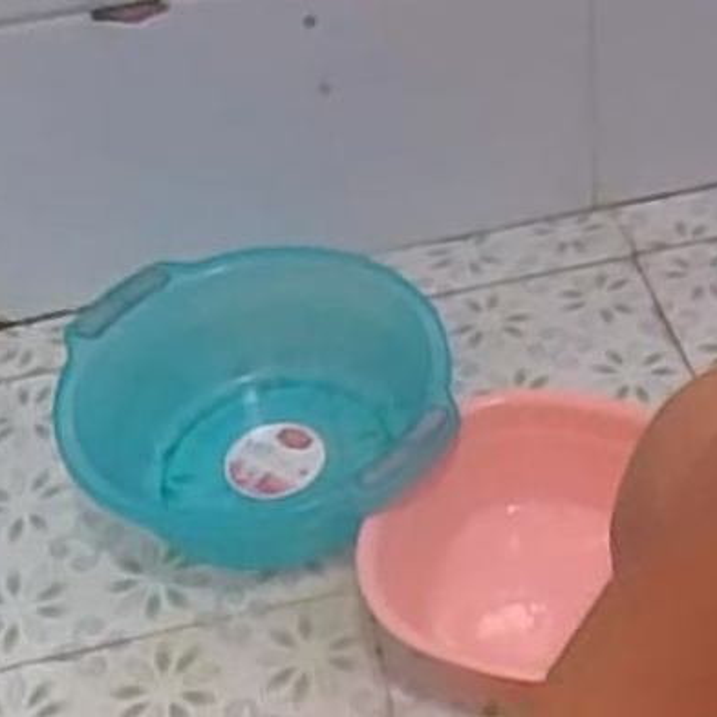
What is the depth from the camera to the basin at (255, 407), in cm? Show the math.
Edges: (51, 409), (458, 409)
Physical size parallel to the image plane ~ 32.1 cm
Apparent size = 458 - 51 = 407 px
Focal length ~ 1270 px
Depth = focal length * physical size / apparent size = 1270 * 32.1 / 407 = 100.2 cm
